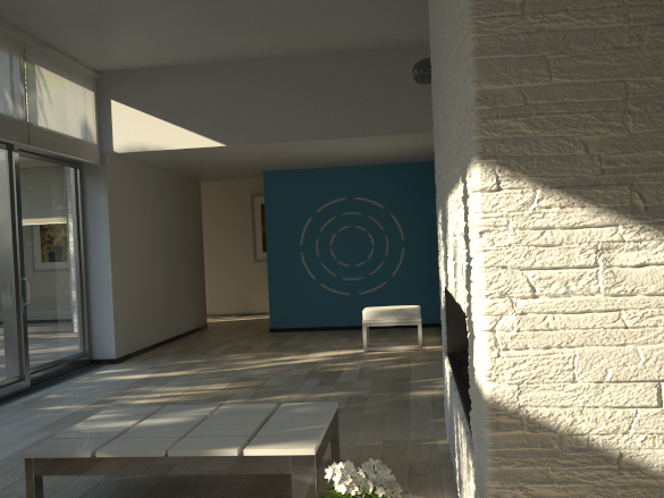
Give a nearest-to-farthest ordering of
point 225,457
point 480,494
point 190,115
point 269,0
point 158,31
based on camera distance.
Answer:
point 480,494
point 225,457
point 269,0
point 158,31
point 190,115

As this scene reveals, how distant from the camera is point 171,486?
4.73 meters

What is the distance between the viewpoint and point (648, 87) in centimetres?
236

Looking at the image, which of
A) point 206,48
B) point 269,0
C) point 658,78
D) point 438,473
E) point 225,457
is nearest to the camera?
point 658,78

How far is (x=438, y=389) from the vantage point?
25.2ft

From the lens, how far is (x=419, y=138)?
34.8ft

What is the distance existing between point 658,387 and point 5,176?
6.86 m

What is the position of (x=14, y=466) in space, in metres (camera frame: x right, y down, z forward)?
(-1.71, 1.18, 5.27)

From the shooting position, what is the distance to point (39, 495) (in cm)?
413

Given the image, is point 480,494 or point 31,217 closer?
point 480,494

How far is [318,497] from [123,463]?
35.9 inches

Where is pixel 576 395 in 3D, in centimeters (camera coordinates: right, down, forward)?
(56, 34, 237)

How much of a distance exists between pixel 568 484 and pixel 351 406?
466 centimetres

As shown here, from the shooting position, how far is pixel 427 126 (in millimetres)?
10081

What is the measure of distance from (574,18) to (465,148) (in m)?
0.46

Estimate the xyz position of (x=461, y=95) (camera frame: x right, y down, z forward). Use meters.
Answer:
(0.36, -0.43, 2.87)

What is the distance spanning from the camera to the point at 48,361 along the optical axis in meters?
9.22

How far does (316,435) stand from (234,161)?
8.02 m

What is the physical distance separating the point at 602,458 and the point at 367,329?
8.80m

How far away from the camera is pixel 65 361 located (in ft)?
31.7

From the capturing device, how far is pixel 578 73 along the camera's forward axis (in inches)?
93.3

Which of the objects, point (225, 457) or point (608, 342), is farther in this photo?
point (225, 457)

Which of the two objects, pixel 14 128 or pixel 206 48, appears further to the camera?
pixel 206 48
